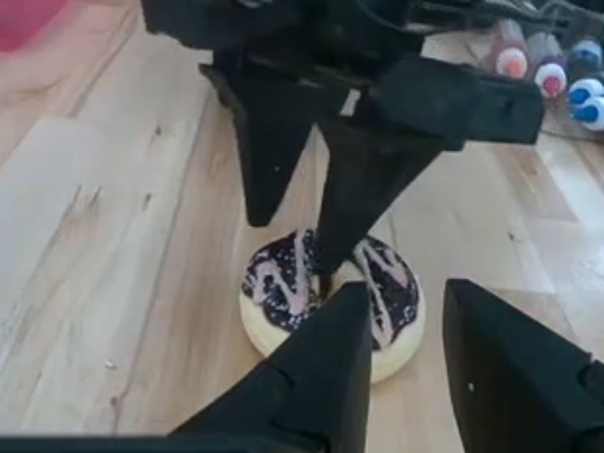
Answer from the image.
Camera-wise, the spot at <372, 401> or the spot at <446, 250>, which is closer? spot at <372, 401>
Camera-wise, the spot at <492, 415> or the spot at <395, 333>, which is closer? spot at <492, 415>
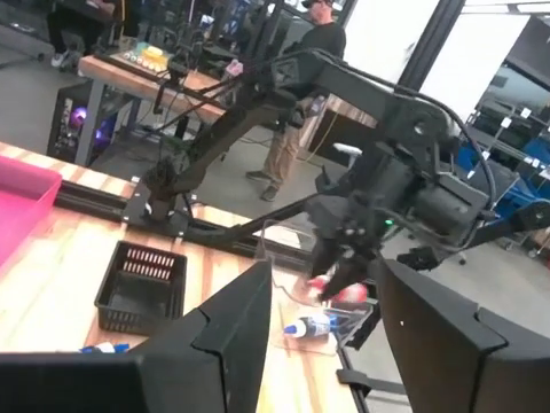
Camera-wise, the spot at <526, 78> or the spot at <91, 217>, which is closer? spot at <91, 217>
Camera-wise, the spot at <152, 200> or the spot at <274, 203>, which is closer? spot at <152, 200>
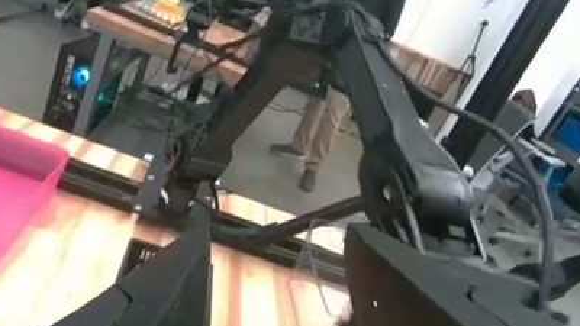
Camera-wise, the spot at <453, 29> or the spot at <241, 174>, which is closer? spot at <241, 174>
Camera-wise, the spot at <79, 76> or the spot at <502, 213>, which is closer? spot at <79, 76>
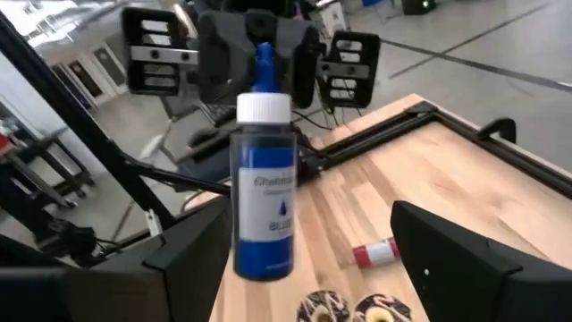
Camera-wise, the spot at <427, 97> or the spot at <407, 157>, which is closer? spot at <407, 157>
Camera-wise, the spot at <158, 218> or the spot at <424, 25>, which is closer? spot at <158, 218>
